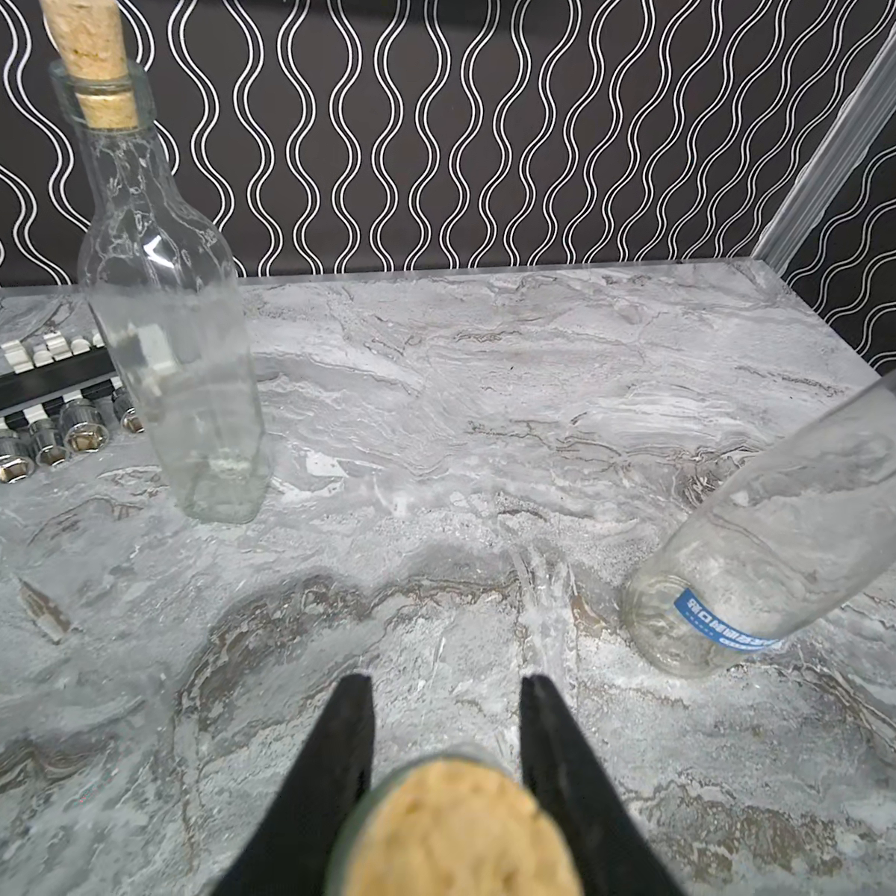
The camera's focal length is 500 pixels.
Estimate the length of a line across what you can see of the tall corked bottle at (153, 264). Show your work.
Physical size ~ 24.6 cm
Opposite edges: (61, 59), (261, 504)
Size in the image = sqrt((261 - 61)**2 + (504 - 59)**2) = 488 px
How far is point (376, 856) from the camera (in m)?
0.061
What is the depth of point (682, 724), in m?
0.322
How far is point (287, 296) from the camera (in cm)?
51.2
